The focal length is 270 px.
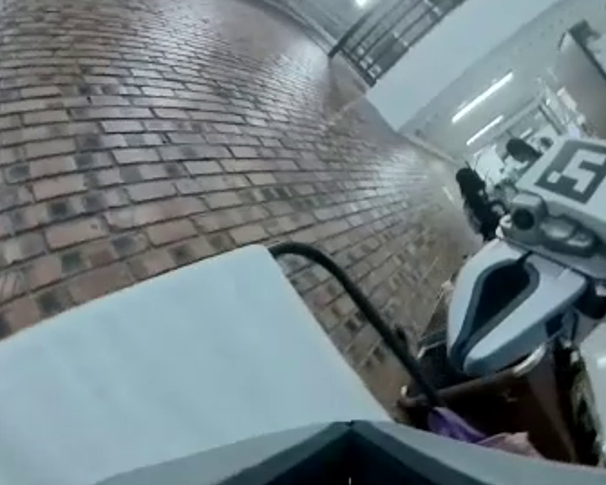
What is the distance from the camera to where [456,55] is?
8.460 ft

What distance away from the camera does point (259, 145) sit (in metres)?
1.028

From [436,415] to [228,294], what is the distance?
1.490 ft

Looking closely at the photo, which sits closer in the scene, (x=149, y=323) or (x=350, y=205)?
(x=149, y=323)

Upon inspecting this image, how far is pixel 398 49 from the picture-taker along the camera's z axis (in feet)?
10.380

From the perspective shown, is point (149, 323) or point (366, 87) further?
point (366, 87)

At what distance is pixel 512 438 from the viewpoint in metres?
0.338

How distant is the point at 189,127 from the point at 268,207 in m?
0.360

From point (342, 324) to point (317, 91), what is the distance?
1.838 metres

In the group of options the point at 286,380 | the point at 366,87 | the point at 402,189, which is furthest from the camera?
the point at 366,87

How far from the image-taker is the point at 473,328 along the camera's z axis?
0.564ft

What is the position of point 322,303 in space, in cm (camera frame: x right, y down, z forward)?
(5.3, 16.9, 75.0)

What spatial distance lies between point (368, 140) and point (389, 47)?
7.206 ft

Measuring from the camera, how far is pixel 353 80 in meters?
3.352

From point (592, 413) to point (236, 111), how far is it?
161.1 centimetres

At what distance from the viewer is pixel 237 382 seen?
0.273m

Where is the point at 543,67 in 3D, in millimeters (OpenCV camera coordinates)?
(3349, -2829, 2879)

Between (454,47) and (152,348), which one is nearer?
(152,348)

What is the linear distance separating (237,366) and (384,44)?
13.666ft

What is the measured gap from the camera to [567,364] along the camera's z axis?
468 mm

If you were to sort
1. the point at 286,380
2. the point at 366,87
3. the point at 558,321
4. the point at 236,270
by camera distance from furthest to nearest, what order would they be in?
1. the point at 366,87
2. the point at 236,270
3. the point at 286,380
4. the point at 558,321

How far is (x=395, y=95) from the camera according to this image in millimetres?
3035

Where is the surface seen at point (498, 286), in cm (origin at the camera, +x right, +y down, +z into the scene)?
(16.2, 3.2, 19.0)
